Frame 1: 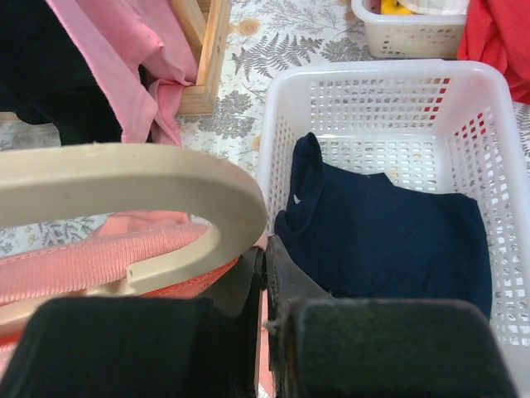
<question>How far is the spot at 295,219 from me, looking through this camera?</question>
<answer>14.2 inches</answer>
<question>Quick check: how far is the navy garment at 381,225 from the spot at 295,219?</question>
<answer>4.4 inches</answer>
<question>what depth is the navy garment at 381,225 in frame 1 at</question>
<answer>15.4 inches</answer>
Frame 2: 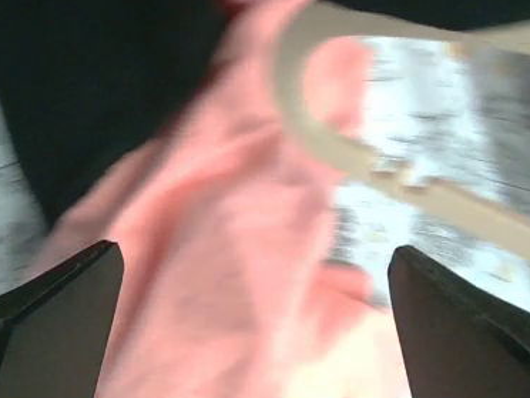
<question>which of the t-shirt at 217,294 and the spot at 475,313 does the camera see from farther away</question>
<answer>The t-shirt at 217,294</answer>
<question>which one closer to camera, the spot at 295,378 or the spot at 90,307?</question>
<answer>The spot at 90,307</answer>
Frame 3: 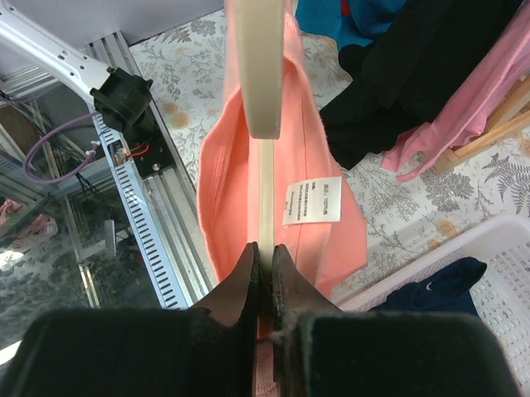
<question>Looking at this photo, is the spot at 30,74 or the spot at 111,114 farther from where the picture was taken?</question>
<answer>The spot at 30,74</answer>
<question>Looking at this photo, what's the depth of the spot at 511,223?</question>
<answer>17.6 inches</answer>
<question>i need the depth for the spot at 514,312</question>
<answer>19.5 inches</answer>
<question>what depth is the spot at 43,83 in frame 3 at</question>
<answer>28.7 inches</answer>
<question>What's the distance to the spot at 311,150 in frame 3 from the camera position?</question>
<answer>6.6 inches</answer>
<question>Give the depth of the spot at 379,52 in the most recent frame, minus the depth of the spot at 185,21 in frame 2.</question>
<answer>5.3 inches</answer>
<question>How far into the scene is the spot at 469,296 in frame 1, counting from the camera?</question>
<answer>12.7 inches</answer>
